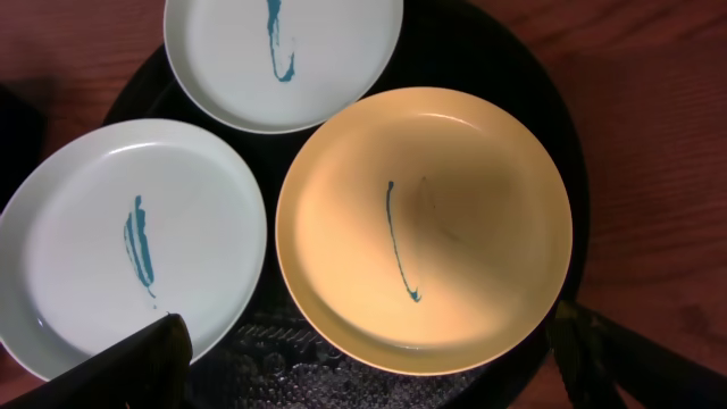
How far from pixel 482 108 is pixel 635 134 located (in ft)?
0.348

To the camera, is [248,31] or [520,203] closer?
[520,203]

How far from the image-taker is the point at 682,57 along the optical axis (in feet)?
0.840

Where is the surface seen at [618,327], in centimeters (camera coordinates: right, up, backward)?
(5.4, -2.6, -7.6)

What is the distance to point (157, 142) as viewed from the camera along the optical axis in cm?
27.7

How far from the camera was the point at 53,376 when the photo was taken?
223 mm

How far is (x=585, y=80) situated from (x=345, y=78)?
6.80 inches

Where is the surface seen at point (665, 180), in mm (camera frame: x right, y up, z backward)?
(199, 15, -238)

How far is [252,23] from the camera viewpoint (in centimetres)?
28.7

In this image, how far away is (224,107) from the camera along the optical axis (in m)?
0.282

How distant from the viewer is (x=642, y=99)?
25.3cm

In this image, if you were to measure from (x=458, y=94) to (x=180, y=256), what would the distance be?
0.222 meters

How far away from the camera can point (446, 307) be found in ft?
0.759

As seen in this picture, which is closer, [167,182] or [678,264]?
[678,264]

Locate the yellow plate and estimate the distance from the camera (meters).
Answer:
[423,228], 0.246 meters

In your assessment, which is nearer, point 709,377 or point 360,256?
point 709,377

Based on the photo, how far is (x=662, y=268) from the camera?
0.739 feet

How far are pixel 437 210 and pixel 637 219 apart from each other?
0.416 ft
